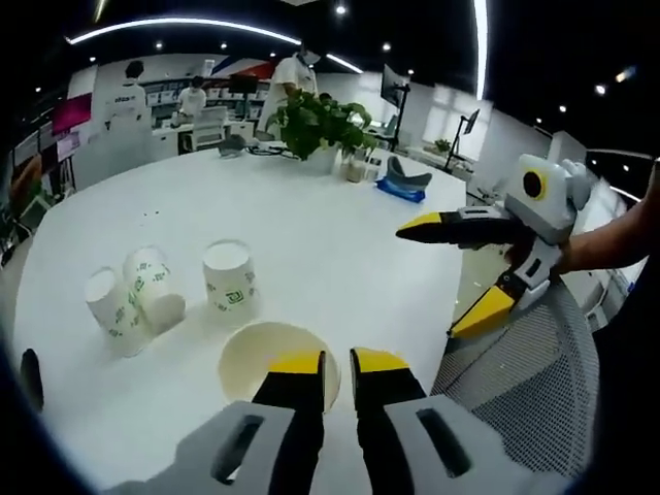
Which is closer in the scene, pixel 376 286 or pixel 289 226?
pixel 376 286

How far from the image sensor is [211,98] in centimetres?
358.8

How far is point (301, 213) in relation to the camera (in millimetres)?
480

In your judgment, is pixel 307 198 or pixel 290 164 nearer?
pixel 307 198

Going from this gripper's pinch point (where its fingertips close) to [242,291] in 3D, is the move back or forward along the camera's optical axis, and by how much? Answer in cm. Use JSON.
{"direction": "forward", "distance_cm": 8.2}

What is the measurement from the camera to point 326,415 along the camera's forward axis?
0.162 metres

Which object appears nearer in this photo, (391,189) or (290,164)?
(391,189)

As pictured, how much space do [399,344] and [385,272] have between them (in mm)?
140

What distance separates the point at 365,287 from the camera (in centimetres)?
32.2

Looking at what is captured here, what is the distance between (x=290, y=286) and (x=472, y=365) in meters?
0.277

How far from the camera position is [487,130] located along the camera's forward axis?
3786mm

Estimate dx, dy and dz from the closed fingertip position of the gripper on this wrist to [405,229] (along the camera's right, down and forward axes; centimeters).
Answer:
(7.3, -6.8, 8.5)

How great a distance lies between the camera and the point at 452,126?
4.236 meters

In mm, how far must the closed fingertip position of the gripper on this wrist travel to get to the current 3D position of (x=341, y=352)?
123

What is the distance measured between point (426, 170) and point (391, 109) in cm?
445.9

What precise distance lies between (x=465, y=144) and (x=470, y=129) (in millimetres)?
2849

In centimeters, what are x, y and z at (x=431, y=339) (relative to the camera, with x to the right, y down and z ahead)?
(13.1, 12.6, 25.5)

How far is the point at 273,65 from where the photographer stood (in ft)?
13.957

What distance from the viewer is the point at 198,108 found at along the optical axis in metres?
2.658

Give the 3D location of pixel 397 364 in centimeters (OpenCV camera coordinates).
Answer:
(2.7, 5.1, 8.2)

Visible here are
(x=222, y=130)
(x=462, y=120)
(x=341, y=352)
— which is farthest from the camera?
(x=222, y=130)

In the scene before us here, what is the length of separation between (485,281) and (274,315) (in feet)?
7.310

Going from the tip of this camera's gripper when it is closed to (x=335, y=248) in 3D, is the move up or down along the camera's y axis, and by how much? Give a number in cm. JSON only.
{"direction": "up", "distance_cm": 4.8}

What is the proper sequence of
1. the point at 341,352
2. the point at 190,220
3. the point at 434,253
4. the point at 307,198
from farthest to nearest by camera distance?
the point at 307,198 > the point at 434,253 > the point at 190,220 > the point at 341,352

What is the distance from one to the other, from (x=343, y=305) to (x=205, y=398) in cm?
20.8

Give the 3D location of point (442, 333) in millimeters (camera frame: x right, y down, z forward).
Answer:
(154, 123, 265)

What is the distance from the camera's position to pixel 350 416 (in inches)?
6.46
